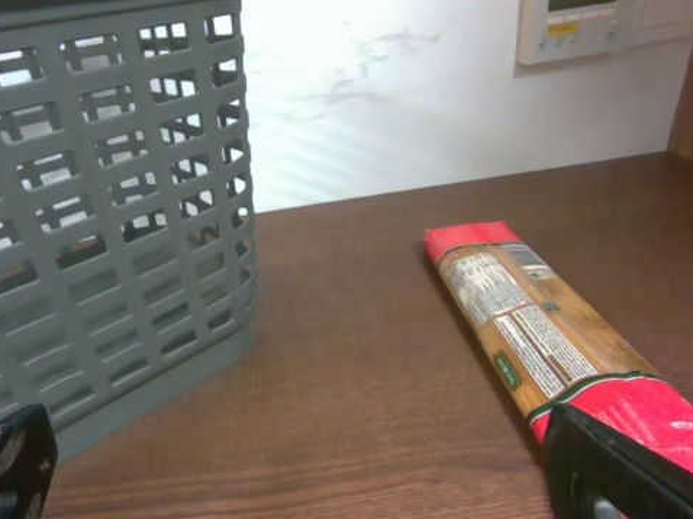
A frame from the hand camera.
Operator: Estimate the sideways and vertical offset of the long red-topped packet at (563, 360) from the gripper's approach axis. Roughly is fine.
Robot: Right by 16cm, down by 11cm
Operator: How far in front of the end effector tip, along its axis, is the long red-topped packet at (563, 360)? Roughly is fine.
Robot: 16cm
